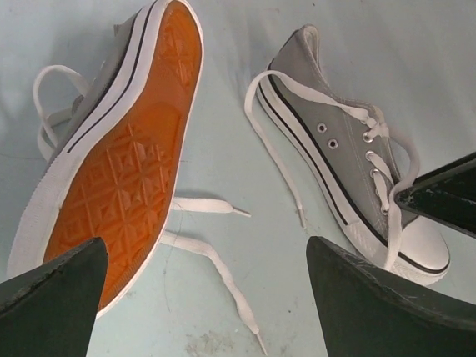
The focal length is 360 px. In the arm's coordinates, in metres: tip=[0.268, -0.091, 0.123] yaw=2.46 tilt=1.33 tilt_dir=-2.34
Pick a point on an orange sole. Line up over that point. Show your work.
Orange sole: at (118, 198)
Going straight down, the gripper lands at: (145, 292)
Gap right in the image ≈ -0.030 m
Gap up in the image ≈ 0.044 m
Image right, in the arm's axes = (cos(yaw), sin(yaw)) = (cos(2.46), sin(2.46)) = (-0.777, 0.630)
Image up, in the arm's axes = (-sin(yaw), cos(yaw)) = (-0.630, -0.777)
Move = gap right × image right + gap up × image up = -0.030 × (-0.777, 0.630) + 0.044 × (-0.630, -0.777) = (-0.004, -0.053) m
New position = tip + move = (0.268, -0.091) + (-0.004, -0.053) = (0.264, -0.144) m
Distance to move = √((-0.004)² + (-0.053)²) = 0.053 m
Lined up before the move (within 0.02 m)? 0.053 ≥ 0.02, so no
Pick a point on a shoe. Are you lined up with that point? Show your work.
Shoe: at (334, 127)
Going straight down, the gripper lands at: (145, 292)
Gap right in the image ≈ 0.149 m
Gap up in the image ≈ 0.145 m
Image right, in the arm's axes = (cos(yaw), sin(yaw)) = (cos(2.46), sin(2.46)) = (-0.777, 0.630)
Image up, in the arm's axes = (-sin(yaw), cos(yaw)) = (-0.630, -0.777)
Move = gap right × image right + gap up × image up = 0.149 × (-0.777, 0.630) + 0.145 × (-0.630, -0.777) = (-0.207, -0.019) m
New position = tip + move = (0.268, -0.091) + (-0.207, -0.019) = (0.061, -0.110) m
Distance to move = √((-0.207)² + (-0.019)²) = 0.208 m
Lined up (within 0.02 m)? 0.208 ≥ 0.02, so no
